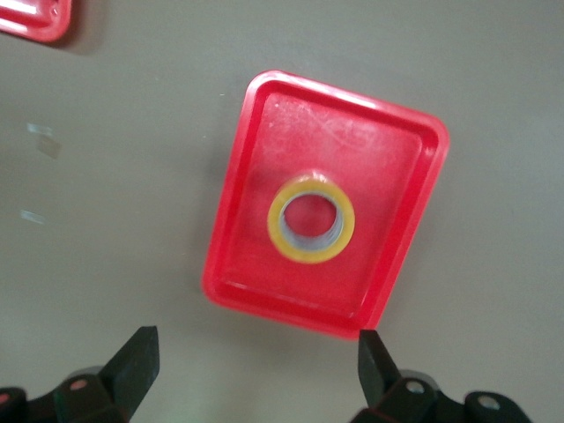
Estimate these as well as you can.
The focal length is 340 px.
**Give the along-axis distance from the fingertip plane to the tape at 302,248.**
Estimated 297 mm.

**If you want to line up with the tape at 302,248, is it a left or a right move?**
Should be right.

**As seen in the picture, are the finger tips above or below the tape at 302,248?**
The finger tips appear below the tape at 302,248 in the picture.

